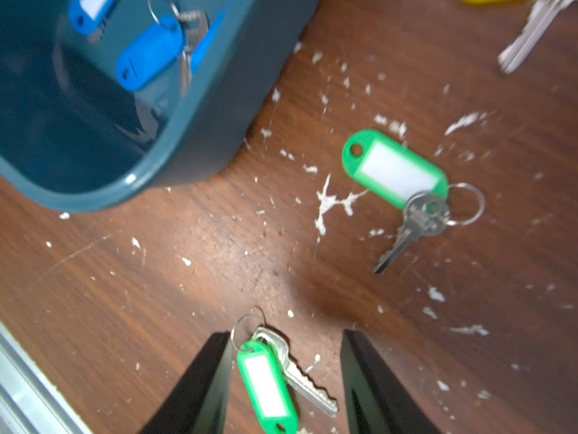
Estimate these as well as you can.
What's the overall length of the blue-tagged key near [154, 49], in centimeters?
About 4.8 centimeters
How much jaw opening does the blue-tagged key near [154, 49] require, in centimeters?
About 2.4 centimeters
need distance the green-tagged key near [258, 363] to the blue-tagged key near [154, 49]
[centimeters]
About 16.7 centimeters
